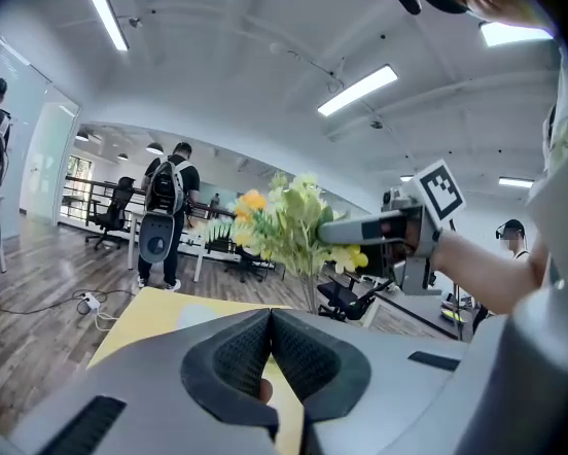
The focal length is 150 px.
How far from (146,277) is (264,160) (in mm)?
3164

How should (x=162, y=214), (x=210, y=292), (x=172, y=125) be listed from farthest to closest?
(x=172, y=125)
(x=210, y=292)
(x=162, y=214)

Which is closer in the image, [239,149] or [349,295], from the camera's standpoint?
[349,295]

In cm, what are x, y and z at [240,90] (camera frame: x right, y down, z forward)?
(-90.7, -308.7, 274.1)

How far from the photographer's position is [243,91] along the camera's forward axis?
109.09 inches

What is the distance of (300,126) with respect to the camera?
3650 millimetres

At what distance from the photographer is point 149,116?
2099 mm

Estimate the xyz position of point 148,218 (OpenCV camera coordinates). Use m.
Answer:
(-1.280, -0.093, 1.171)

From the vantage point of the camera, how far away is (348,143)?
407.2 cm

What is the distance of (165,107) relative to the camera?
2.206 m

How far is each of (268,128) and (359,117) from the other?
2120mm

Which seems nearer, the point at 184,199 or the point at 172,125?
the point at 184,199

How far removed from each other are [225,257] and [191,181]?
2.120m

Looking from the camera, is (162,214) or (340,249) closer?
(340,249)

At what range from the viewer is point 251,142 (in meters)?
3.203

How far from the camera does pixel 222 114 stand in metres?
2.793

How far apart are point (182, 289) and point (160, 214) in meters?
1.038

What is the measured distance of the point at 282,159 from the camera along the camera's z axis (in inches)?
141.38

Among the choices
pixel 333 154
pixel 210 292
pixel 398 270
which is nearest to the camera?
pixel 398 270

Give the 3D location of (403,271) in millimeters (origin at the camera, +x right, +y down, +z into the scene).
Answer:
(152, 53, 168)

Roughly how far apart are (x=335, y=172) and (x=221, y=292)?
4262 mm

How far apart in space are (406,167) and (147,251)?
603.9cm

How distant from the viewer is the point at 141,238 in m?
1.132
